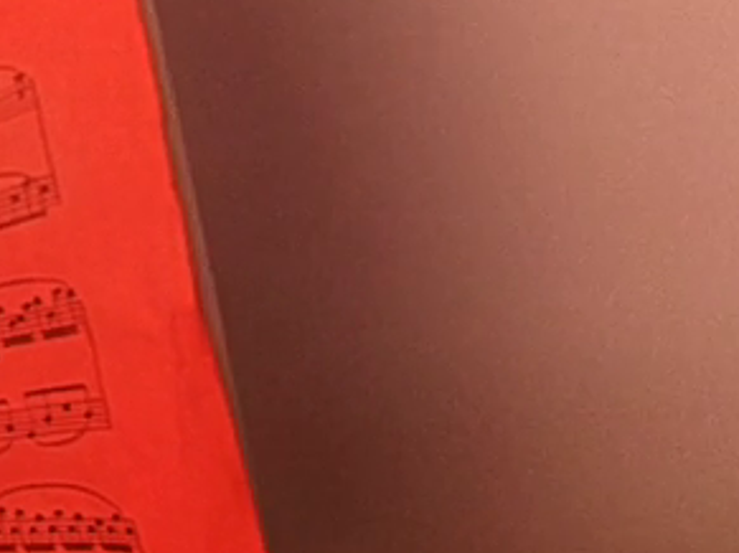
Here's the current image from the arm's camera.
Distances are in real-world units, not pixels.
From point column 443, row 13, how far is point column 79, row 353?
Roughly 47.6 cm.
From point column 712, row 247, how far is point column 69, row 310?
Roughly 52.6 cm.
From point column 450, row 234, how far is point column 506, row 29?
Roughly 15.4 cm.
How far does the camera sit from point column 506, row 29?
Roughly 57.7 cm.
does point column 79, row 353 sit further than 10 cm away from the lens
Yep.
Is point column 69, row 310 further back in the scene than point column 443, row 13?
Nope.
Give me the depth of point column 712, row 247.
Roughly 59.0 cm.
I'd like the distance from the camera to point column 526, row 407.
Roughly 65.3 cm.
